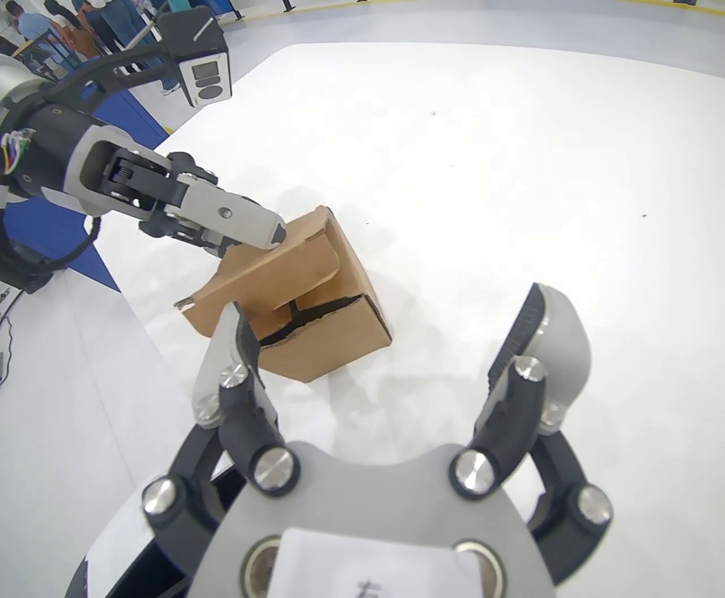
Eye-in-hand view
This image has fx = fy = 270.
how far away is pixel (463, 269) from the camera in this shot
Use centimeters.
about 22.6 centimeters
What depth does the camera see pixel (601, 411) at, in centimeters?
about 15.8 centimeters
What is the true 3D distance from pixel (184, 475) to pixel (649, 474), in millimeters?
about 223 millimeters
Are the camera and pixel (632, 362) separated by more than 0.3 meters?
no
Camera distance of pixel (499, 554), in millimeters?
about 45 millimeters
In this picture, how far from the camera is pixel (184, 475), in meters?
about 0.068 meters
